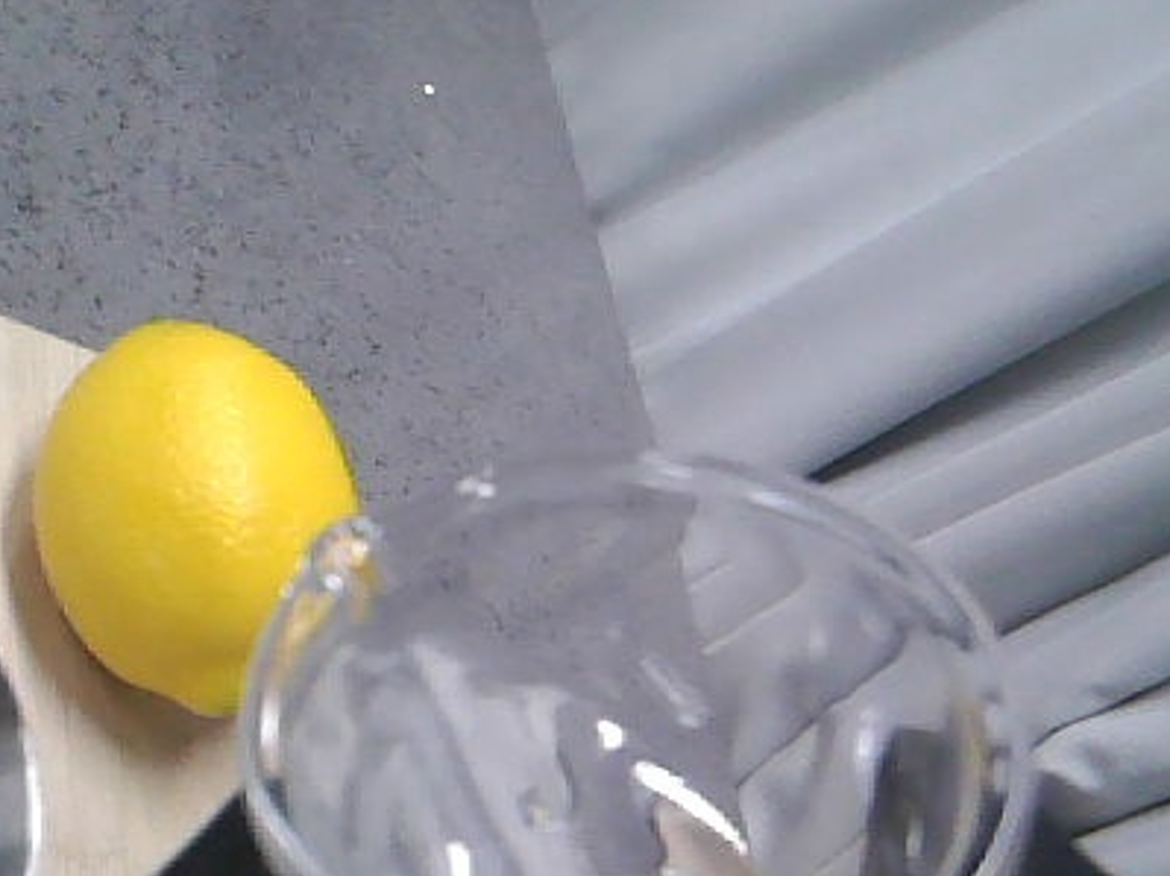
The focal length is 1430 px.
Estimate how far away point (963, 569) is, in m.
0.59
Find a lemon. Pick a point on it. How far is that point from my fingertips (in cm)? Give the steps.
Where the fingertips would meet: at (640, 839), depth ≈ 11.7 cm
Lemon: at (195, 467), depth ≈ 29.0 cm
Forward = object depth − fingertip depth = 29.0 − 11.7 = 17.3 cm
Right of the fingertips ≈ -8.9 cm
Down from the fingertips ≈ -2.8 cm
Distance = √(forward² + right² + down²) = √(17.3² + (-8.9)² + (-2.8)²) = 19.7 cm
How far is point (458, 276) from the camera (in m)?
0.60
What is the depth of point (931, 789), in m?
0.10
